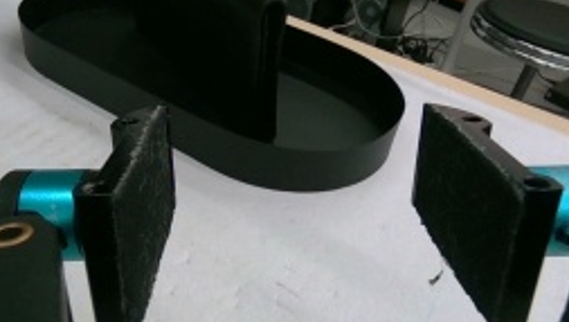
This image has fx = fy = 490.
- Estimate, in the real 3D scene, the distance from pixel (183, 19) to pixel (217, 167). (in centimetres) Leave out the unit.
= 11.7
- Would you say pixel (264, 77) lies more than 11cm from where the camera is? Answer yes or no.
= yes
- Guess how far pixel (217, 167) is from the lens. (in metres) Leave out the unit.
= 0.277
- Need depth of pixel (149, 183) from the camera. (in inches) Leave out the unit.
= 3.8
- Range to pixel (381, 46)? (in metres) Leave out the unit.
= 1.811
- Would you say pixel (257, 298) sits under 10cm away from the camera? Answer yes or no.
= no
